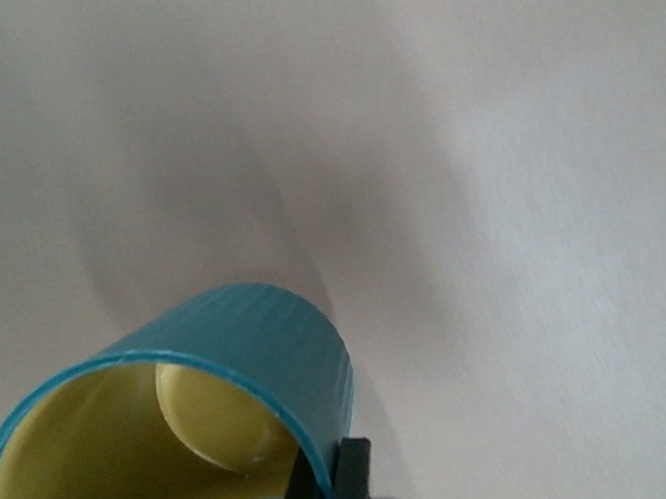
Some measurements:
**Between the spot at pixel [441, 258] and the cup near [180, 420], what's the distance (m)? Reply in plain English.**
distance from the spot at pixel [441, 258] to the cup near [180, 420] is roughly 0.117 m

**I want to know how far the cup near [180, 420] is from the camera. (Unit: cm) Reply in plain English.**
The cup near [180, 420] sits 22.4 cm from the camera.

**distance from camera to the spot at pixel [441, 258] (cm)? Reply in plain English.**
The spot at pixel [441, 258] appears at a camera distance of 24.7 cm.

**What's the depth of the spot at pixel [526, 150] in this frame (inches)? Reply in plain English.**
The z-distance from the camera to the spot at pixel [526, 150] is 9.3 in.

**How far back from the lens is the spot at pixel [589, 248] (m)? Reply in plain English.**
The distance from the camera to the spot at pixel [589, 248] is 0.237 m.

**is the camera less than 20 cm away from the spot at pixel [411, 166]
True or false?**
False.

